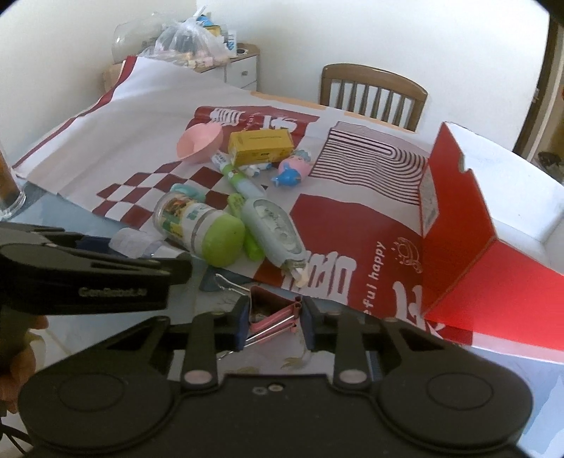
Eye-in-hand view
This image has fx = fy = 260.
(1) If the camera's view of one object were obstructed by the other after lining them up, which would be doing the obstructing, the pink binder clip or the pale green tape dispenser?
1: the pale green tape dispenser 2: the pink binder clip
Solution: 2
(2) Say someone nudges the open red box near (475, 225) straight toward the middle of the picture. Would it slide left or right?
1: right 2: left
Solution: 2
